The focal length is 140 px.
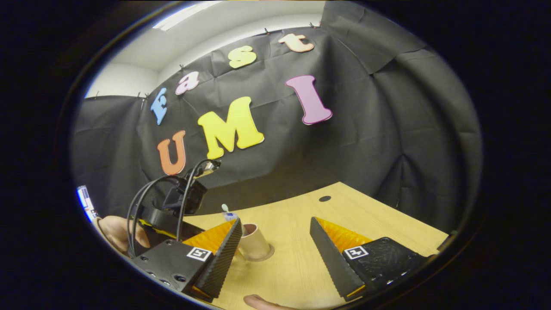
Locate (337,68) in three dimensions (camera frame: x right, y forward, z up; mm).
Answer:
(342, 569, 583)

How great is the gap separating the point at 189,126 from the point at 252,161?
54.3 centimetres

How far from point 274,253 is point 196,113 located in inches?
38.07

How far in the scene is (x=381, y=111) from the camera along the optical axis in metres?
0.543

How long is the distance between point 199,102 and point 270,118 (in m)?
0.555

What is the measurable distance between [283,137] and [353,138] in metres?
0.347

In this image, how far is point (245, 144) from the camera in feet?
2.324

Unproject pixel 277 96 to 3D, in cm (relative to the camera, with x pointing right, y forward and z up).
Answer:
(0.1, 67.6, 38.3)

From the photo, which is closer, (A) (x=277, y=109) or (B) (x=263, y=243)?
(B) (x=263, y=243)

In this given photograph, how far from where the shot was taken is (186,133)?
77.0 centimetres

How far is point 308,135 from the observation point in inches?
25.09

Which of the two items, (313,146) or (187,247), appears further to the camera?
(313,146)

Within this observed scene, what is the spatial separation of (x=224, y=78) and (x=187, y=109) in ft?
1.208

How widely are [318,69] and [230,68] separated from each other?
2.004 feet

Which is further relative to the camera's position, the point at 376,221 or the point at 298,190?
the point at 298,190

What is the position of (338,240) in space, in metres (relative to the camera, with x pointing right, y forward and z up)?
(0.050, 0.086, -0.076)

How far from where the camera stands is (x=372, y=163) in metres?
0.597

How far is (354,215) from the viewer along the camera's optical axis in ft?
1.147

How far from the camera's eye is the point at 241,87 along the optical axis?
729 mm

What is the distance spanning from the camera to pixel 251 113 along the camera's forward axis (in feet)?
2.313

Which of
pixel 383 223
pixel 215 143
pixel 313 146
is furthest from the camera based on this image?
pixel 215 143

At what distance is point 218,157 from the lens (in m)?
0.733

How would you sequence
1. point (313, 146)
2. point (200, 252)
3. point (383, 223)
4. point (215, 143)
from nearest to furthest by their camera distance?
point (200, 252)
point (383, 223)
point (313, 146)
point (215, 143)
